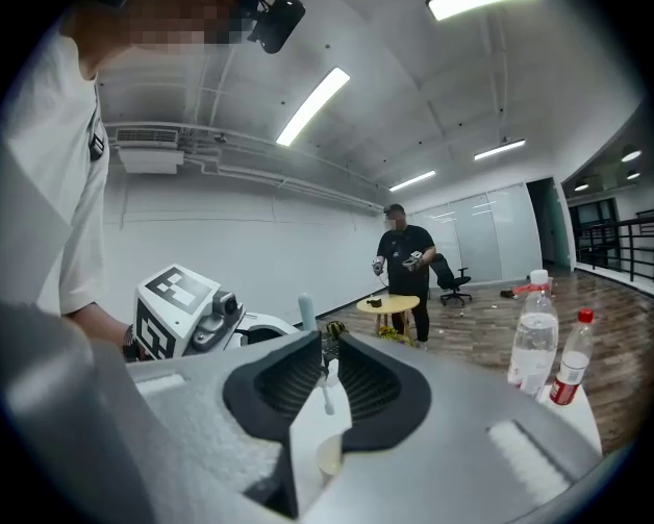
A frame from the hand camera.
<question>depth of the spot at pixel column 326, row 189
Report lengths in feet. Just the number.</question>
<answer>10.4</answer>
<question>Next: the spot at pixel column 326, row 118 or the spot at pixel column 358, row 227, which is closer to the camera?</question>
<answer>spot at pixel column 326, row 118</answer>
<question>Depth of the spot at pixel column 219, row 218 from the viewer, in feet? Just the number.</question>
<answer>7.8</answer>
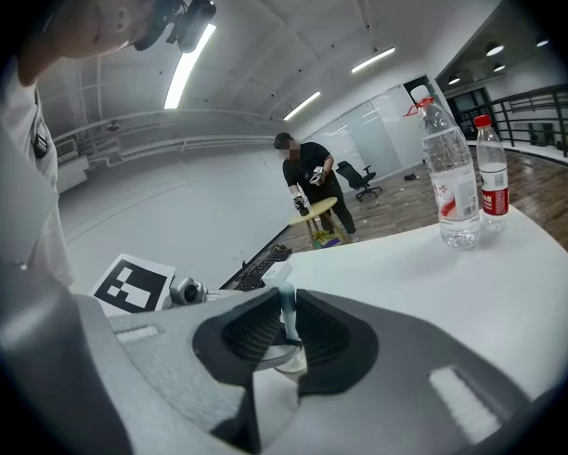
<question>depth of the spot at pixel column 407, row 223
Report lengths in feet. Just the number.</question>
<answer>4.7</answer>
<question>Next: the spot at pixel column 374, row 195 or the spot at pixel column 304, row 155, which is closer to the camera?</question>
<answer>spot at pixel column 304, row 155</answer>
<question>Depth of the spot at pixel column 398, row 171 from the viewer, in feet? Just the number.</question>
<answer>11.3</answer>
